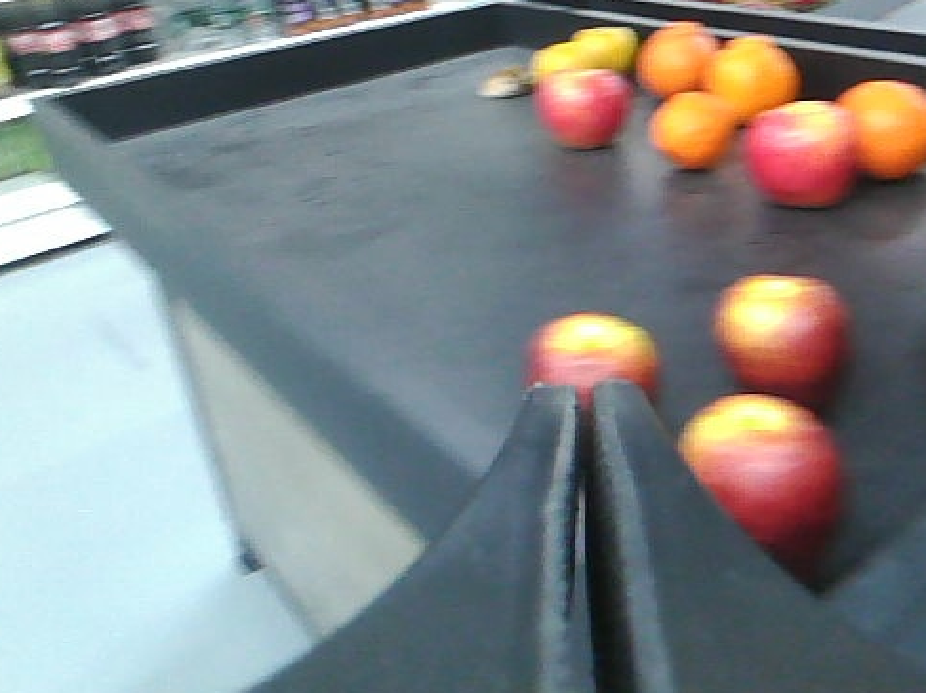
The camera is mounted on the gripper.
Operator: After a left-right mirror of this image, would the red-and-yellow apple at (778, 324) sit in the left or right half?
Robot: left
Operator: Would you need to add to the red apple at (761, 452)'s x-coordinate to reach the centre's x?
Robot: no
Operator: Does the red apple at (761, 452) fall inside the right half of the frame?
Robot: yes
